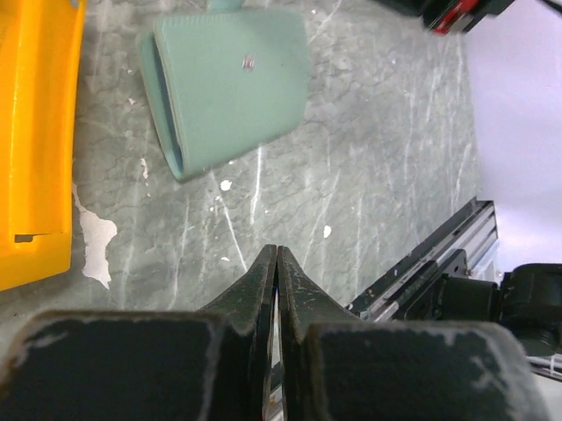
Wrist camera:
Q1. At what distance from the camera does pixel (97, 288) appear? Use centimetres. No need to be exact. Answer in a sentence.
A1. The range from the camera to pixel (97, 288) is 17 cm.

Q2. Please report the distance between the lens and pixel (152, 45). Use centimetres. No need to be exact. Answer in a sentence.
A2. The distance from the camera to pixel (152, 45) is 17 cm.

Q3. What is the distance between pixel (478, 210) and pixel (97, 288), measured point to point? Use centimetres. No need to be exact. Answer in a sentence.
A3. The distance from pixel (478, 210) to pixel (97, 288) is 62 cm.

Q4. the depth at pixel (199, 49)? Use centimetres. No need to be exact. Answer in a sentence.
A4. Pixel (199, 49) appears at a camera distance of 17 cm.

